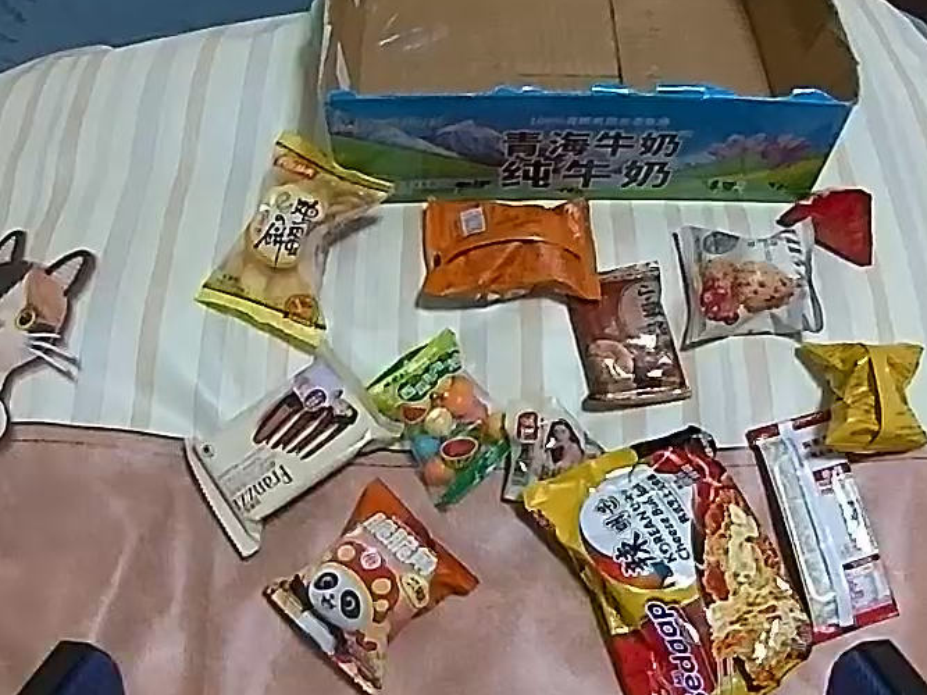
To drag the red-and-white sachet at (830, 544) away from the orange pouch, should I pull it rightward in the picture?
yes
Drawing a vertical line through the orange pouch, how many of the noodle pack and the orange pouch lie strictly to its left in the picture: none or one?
none
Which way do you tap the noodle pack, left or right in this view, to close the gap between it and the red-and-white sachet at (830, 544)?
right
